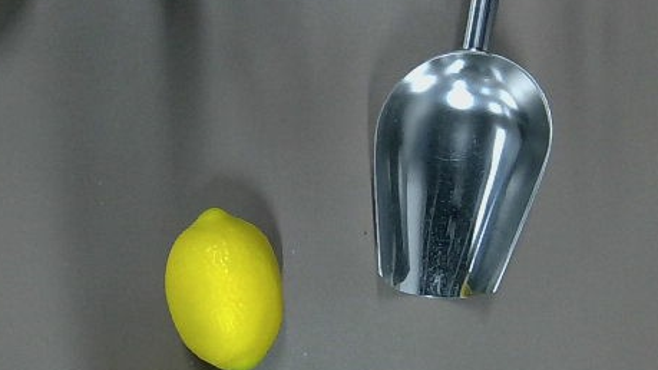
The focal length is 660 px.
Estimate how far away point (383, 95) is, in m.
0.406
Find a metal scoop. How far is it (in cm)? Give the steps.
Location: (465, 131)
Endpoints: (418, 66), (549, 117)
Span in the image = sqrt((549 - 418)^2 + (117 - 66)^2) = 141 px
True span: about 7.7 cm
Distance from the camera = focal length * true span / span in the image = 660 * 7.7 / 141 = 36.0 cm
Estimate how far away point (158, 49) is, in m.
0.404
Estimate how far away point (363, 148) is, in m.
0.407
